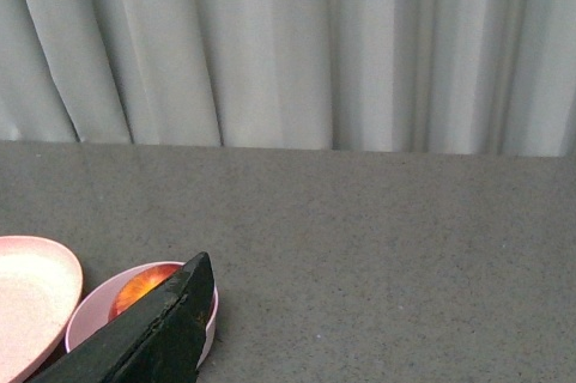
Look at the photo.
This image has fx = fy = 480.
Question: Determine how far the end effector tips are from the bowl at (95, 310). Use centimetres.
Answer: 40.8

